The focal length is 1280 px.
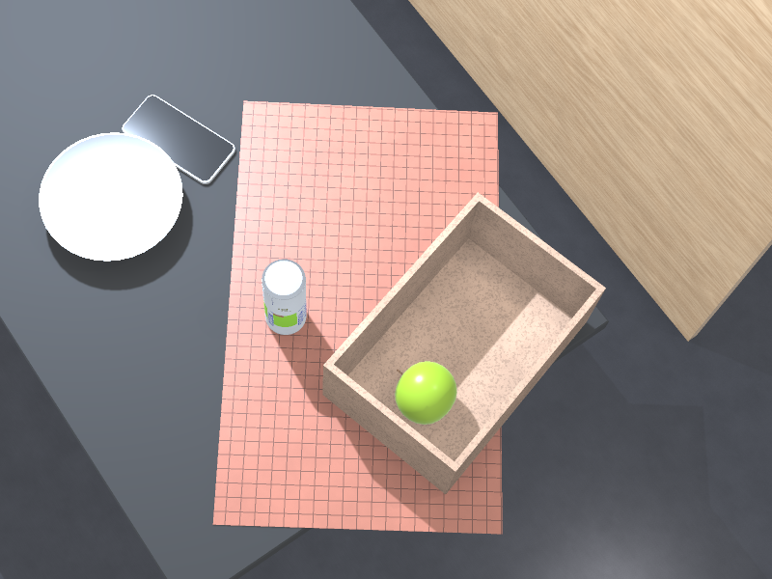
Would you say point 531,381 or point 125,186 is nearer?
point 531,381

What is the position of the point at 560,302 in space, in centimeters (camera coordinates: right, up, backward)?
(22.7, -1.7, -167.1)

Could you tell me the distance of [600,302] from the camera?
7.771 feet

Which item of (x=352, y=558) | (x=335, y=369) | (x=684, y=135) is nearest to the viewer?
(x=335, y=369)

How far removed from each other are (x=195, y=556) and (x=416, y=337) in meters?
0.392

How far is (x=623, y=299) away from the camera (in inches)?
93.43

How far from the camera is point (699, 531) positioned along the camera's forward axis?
7.283 feet

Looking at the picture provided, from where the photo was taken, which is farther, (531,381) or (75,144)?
(75,144)

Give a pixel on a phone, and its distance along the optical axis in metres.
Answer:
(180,139), 1.742 metres

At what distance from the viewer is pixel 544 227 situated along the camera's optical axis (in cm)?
241.9

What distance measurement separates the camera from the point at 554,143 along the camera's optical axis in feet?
7.792

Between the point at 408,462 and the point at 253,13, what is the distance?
690 mm

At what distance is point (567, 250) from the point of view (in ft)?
7.888

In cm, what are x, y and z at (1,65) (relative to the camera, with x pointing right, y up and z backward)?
(-53.5, 31.2, -177.9)

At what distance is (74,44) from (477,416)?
768 mm

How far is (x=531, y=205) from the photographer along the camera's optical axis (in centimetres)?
243.5

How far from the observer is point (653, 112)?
6.598 feet

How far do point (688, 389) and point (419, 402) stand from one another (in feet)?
3.005
